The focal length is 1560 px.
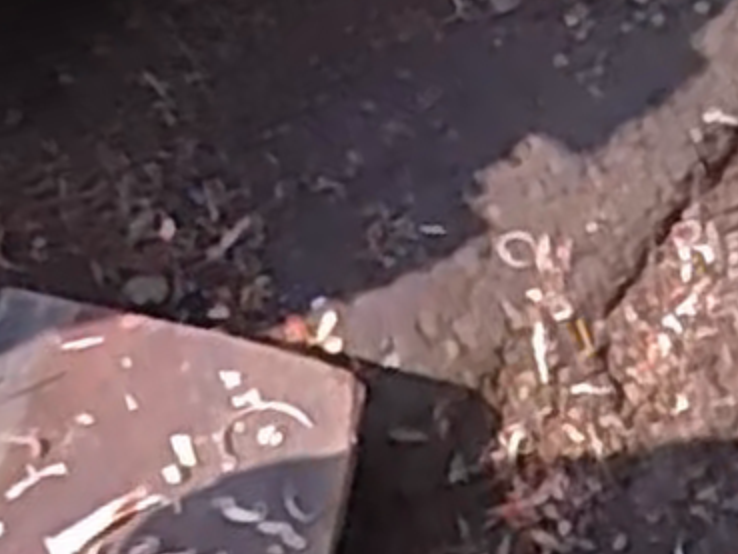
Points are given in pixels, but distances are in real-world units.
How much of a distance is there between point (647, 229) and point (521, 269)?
0.12m

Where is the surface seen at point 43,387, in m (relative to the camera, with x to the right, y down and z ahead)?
(-0.201, 0.068, 0.976)

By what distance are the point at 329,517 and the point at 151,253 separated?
30.6 cm

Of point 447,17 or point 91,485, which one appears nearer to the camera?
point 91,485

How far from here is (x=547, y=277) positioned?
3.877 feet

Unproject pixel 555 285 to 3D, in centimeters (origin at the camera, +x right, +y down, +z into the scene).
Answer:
(14.1, 0.6, 118.2)

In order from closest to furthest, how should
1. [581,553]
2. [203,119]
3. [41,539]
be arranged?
[41,539], [581,553], [203,119]

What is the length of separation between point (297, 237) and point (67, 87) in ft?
0.72

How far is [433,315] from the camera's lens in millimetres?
1144

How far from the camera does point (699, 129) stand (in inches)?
49.25

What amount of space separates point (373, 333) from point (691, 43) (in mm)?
394

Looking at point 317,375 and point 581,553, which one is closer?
point 317,375

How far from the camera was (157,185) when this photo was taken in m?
1.19

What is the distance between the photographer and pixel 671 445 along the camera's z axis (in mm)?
1189

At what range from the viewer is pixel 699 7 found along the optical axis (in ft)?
4.34

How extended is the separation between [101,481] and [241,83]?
0.42 metres

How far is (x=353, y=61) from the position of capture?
4.189ft

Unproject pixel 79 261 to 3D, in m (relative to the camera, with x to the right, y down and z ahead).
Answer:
(-0.212, -0.012, 1.158)

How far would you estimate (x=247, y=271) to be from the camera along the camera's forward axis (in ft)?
3.80

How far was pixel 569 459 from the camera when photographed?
1.15 meters

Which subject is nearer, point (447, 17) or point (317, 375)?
point (317, 375)

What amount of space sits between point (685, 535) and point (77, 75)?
583 millimetres

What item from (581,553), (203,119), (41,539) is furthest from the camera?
(203,119)
